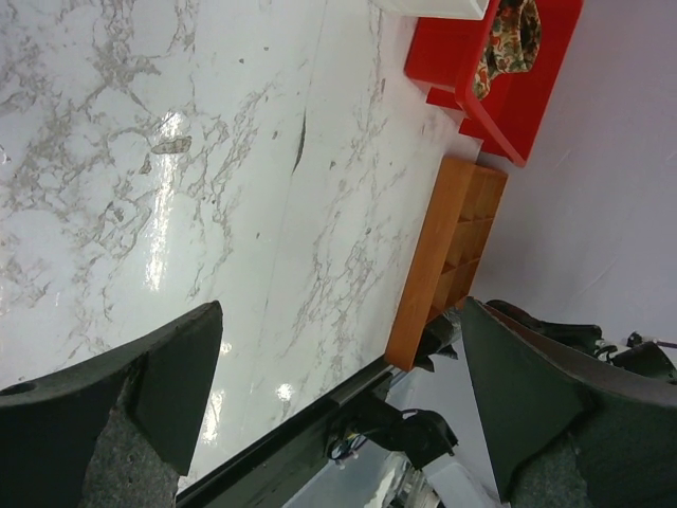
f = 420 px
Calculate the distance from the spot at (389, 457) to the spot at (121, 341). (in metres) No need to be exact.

~0.86 metres.

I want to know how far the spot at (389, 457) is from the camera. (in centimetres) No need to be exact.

~97 centimetres.

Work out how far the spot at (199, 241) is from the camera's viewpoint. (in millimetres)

~283 millimetres.

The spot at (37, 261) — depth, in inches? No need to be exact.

~8 inches.

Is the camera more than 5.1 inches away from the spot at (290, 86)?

Yep.

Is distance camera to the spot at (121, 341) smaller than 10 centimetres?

Nope.

